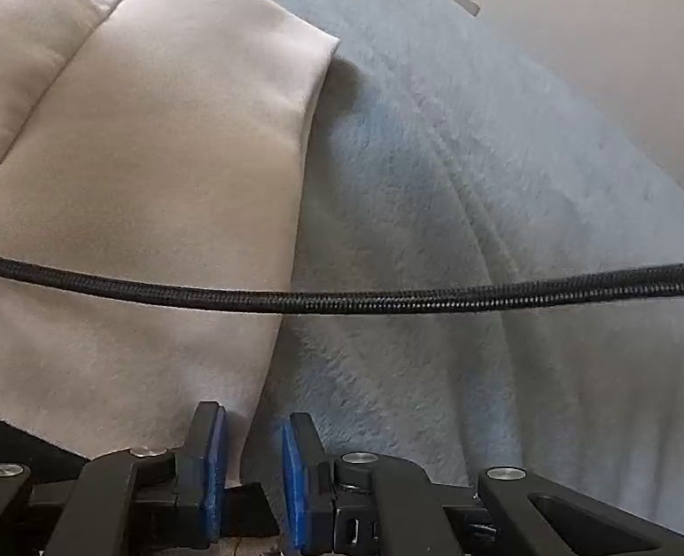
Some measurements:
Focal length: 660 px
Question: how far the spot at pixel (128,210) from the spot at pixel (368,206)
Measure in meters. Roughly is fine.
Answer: 0.11

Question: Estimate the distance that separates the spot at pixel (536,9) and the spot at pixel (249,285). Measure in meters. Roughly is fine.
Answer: 1.56

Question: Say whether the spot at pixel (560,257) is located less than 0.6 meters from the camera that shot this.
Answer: Yep.

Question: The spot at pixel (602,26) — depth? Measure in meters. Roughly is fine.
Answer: 1.49

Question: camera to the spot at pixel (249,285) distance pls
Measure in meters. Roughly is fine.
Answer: 0.18

